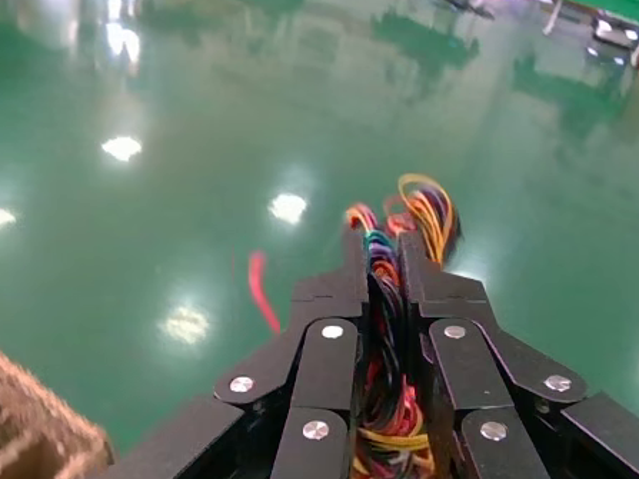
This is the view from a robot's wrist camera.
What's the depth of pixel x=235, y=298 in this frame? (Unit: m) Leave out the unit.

2.03

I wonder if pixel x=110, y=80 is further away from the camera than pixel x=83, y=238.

yes

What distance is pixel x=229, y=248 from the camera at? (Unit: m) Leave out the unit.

2.23

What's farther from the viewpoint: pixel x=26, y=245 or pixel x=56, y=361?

pixel x=26, y=245

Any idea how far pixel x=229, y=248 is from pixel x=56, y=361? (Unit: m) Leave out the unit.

0.72

